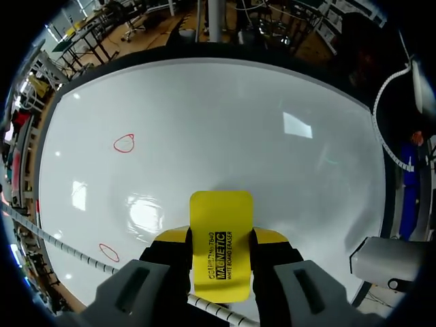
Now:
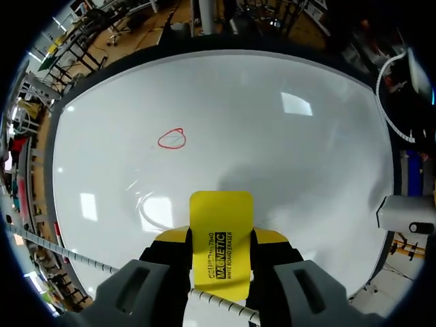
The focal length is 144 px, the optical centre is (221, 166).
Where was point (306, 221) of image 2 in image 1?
hidden
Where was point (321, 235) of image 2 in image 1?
hidden
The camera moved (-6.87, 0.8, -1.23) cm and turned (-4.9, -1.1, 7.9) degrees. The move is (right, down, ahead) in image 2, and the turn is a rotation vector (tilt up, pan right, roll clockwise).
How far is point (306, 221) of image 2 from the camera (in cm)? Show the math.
In image 1: hidden, so can't triangulate
Depth ≈ 15.9 cm
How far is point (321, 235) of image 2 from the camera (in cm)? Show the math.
In image 1: hidden, so can't triangulate
Depth ≈ 15.7 cm
